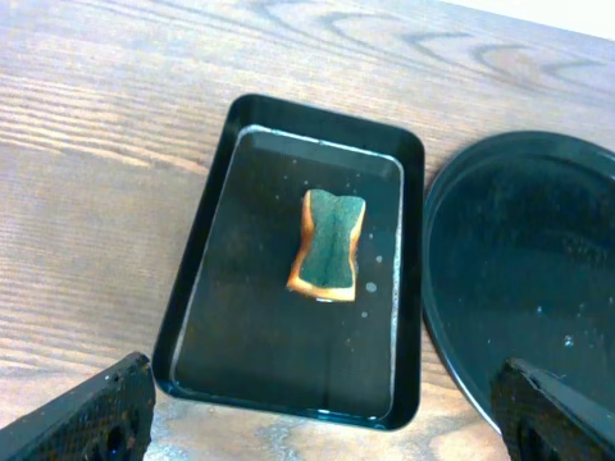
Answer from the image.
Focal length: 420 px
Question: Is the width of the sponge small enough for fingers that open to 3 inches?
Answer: yes

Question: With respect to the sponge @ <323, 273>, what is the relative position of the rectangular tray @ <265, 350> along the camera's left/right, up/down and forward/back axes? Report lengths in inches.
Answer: left 1.8 inches, then down 2.3 inches, then back 0.3 inches

